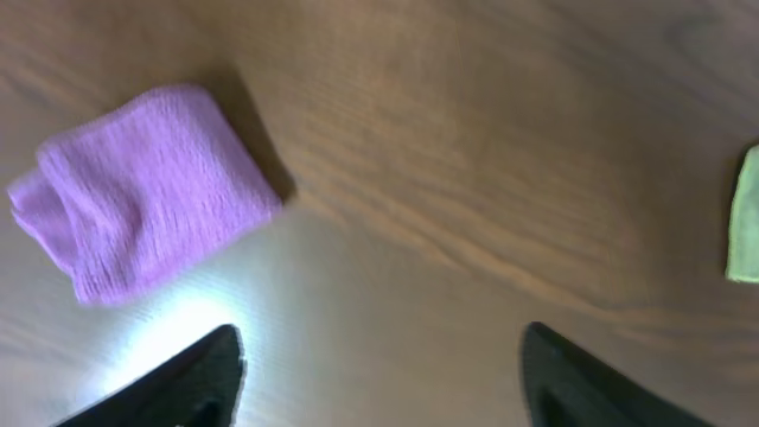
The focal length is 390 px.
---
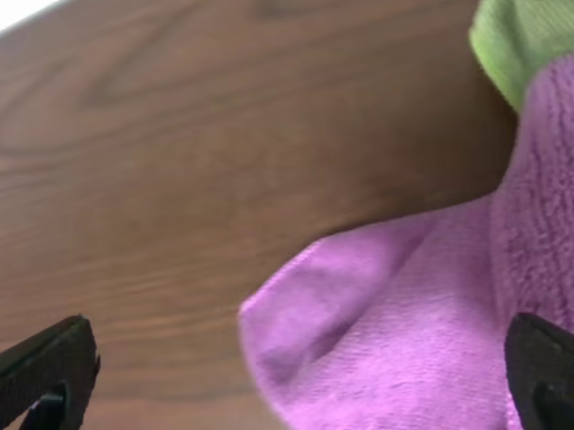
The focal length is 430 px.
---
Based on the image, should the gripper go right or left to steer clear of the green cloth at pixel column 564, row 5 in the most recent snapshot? Left
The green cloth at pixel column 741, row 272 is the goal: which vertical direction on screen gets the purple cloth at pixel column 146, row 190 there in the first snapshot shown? Down
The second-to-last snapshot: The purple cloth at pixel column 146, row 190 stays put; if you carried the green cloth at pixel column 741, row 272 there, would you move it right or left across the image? Left
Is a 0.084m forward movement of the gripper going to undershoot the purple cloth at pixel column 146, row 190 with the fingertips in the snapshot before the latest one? Yep
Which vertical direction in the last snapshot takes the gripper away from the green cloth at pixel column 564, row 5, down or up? Down
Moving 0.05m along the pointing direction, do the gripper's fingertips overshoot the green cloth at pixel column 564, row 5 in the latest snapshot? Nope
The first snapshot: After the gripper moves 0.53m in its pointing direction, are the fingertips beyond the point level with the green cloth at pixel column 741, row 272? Yep
